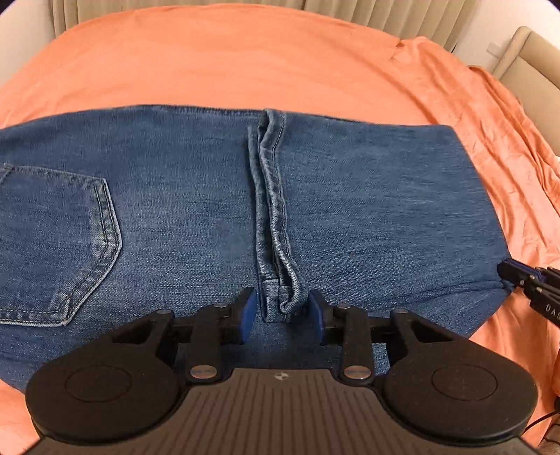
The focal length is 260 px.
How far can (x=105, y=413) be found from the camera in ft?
0.12

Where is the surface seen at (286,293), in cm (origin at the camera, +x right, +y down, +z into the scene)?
(0.2, 3.2, 14.5)

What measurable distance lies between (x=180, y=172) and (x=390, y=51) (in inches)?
24.79

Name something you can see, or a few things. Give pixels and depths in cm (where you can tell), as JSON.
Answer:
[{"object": "padded headboard", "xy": [529, 60]}, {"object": "leg hems", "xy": [277, 217], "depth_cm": 16.7}]

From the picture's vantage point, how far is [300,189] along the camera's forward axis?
0.19m

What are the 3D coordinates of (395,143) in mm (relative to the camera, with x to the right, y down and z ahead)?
(113, -94, 237)

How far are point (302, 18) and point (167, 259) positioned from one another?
0.71 meters

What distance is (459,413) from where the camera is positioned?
0.129 ft

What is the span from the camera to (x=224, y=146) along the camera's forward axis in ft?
0.63

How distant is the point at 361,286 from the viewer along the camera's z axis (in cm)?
15.7

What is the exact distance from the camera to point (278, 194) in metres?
0.18

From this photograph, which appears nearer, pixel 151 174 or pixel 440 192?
pixel 151 174

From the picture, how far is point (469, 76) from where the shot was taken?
517mm

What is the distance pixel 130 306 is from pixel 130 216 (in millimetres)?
59

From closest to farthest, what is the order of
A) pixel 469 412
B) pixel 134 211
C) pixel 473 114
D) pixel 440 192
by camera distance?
pixel 469 412 → pixel 134 211 → pixel 440 192 → pixel 473 114

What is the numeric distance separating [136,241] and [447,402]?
163 mm

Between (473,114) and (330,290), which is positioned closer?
(330,290)

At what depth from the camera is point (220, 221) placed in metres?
0.16
